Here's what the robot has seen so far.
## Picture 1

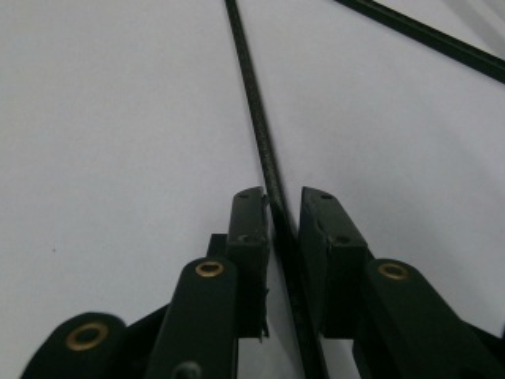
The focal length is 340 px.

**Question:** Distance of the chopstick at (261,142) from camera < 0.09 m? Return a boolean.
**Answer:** false

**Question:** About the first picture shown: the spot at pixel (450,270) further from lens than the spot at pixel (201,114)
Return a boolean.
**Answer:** false

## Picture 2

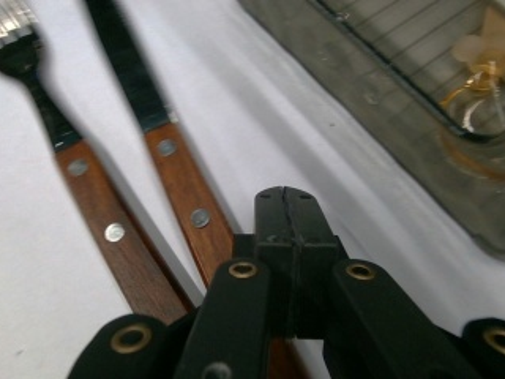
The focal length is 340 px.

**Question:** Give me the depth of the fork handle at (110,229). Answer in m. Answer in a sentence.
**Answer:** The estimated depth of the fork handle at (110,229) from the camera is 0.105 m.

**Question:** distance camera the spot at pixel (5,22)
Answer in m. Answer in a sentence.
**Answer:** The picture puts the spot at pixel (5,22) at a depth of 0.144 m.

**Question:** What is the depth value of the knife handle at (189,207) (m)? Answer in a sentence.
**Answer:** The camera's distance to the knife handle at (189,207) comes out to 0.106 m.

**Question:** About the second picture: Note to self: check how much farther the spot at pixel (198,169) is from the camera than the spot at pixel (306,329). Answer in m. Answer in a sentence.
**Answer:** The spot at pixel (198,169) is farther from the camera than the spot at pixel (306,329) by 0.037 m.

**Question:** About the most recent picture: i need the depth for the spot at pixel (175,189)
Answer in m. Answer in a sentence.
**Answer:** Looking through the camera, the spot at pixel (175,189) is about 0.108 m away.

